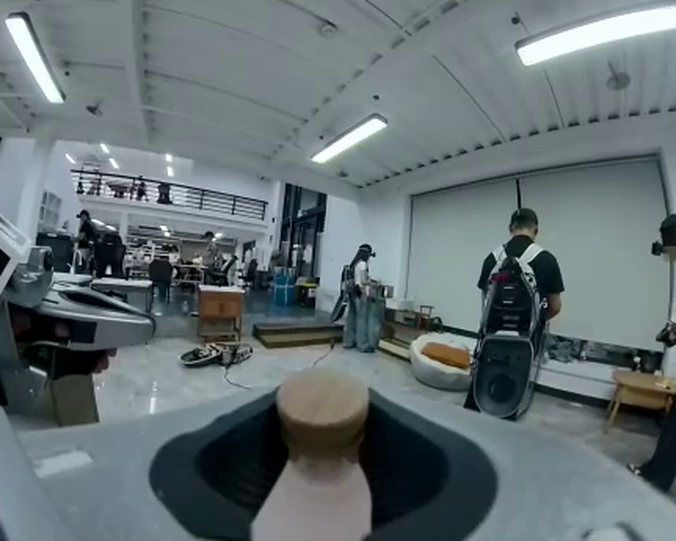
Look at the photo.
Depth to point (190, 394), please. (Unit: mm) 1693 millimeters.
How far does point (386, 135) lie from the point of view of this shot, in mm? 2897 millimeters.
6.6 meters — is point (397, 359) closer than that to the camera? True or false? True.
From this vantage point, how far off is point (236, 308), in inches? 130.4 inches.
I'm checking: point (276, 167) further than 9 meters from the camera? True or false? False.
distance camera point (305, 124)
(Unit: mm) 2709 millimeters.
